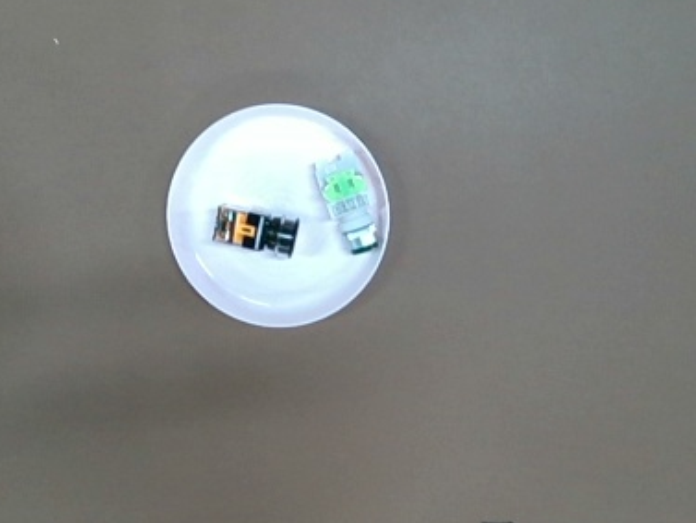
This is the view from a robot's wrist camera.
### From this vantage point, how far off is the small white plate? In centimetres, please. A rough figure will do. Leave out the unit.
59

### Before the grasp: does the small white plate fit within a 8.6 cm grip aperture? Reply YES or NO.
NO.

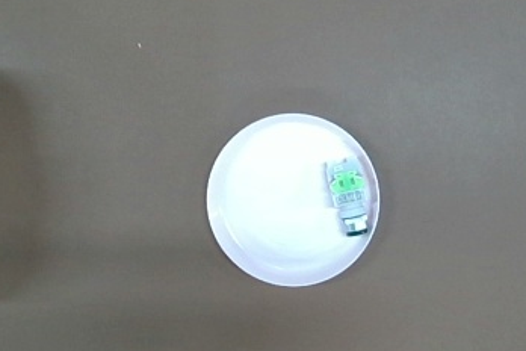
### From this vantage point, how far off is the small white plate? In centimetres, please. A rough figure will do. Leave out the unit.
64

